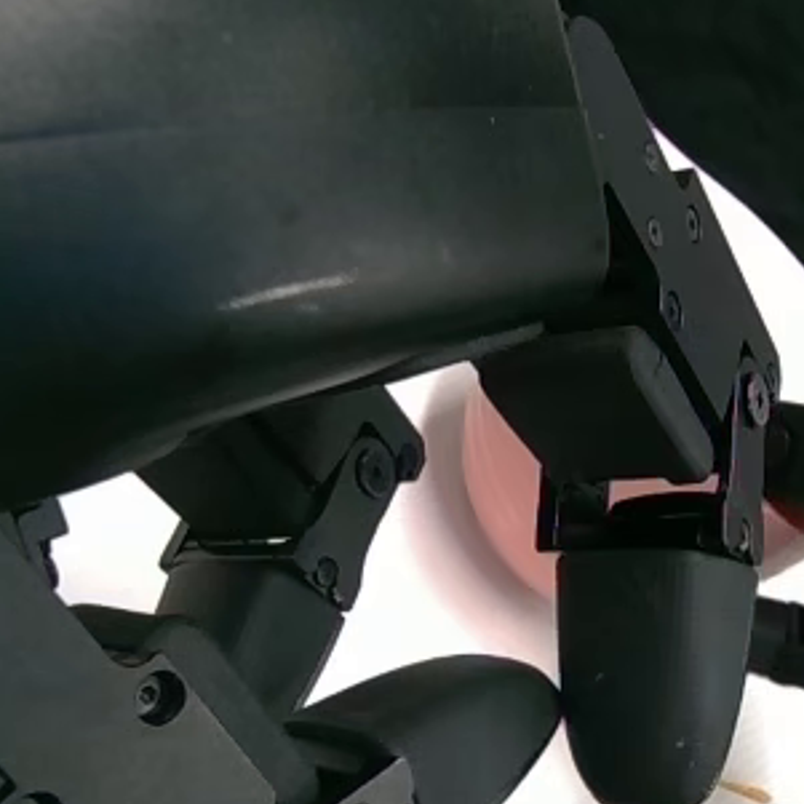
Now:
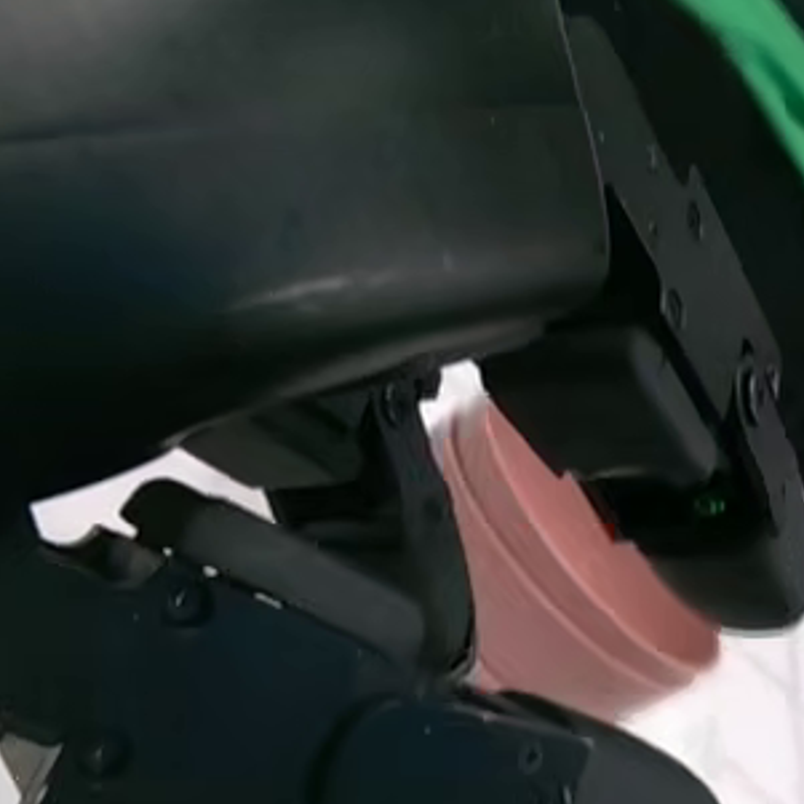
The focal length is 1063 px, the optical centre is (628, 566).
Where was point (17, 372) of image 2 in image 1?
on the gripper
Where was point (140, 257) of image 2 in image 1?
on the gripper
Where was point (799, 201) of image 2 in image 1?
out of view
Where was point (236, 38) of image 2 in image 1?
on the gripper
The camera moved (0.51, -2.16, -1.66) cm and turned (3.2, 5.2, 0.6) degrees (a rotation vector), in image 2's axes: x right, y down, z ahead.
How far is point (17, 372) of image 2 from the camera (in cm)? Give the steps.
Same point in image 1: it moves with the camera, so can't triangulate
Estimated depth ≈ 5.8 cm
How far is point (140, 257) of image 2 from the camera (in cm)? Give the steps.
Same point in image 1: it moves with the camera, so can't triangulate
Estimated depth ≈ 6.0 cm
